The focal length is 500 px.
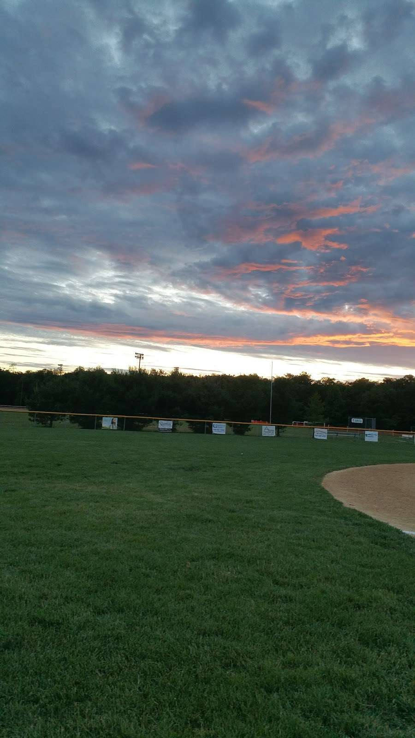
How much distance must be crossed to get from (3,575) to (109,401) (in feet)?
126

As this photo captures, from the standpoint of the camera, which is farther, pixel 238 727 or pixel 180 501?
pixel 180 501

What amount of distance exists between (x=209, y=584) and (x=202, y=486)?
19.5ft

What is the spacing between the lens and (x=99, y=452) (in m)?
16.9

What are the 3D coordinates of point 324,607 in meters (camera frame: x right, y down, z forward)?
(0.98, 1.99, 4.20)

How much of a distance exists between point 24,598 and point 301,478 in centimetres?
962

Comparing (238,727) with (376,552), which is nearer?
(238,727)

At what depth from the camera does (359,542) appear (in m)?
6.53

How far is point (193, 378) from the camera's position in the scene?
63.4 metres

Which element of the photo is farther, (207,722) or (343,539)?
(343,539)

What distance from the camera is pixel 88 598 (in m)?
4.20

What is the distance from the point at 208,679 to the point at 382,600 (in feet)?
6.73

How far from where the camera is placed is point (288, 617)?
3.95 meters

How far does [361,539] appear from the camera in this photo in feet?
21.8

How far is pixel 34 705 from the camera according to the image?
9.07 feet

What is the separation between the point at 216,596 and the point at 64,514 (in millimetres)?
3657

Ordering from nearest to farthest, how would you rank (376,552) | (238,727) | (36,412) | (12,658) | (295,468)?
(238,727) < (12,658) < (376,552) < (295,468) < (36,412)

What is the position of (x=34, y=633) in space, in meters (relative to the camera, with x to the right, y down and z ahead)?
(-1.22, 1.87, 3.55)

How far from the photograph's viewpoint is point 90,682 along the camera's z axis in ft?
9.72

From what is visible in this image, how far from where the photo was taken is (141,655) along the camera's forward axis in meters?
3.30

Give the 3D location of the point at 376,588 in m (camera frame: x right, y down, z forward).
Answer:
(1.59, 2.07, 4.74)

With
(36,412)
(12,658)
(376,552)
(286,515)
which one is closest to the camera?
(12,658)

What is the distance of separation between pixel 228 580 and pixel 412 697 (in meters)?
2.07
